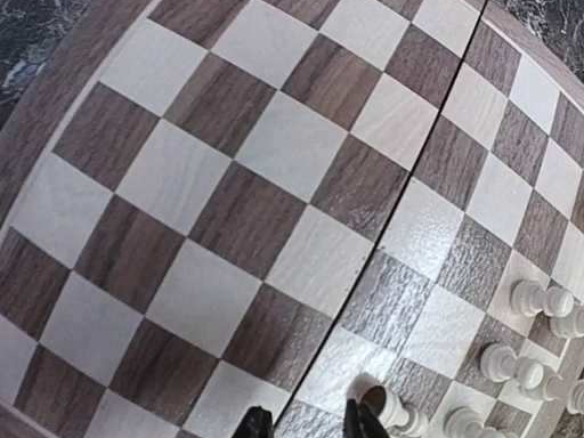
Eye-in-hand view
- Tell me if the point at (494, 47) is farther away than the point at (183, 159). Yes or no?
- yes
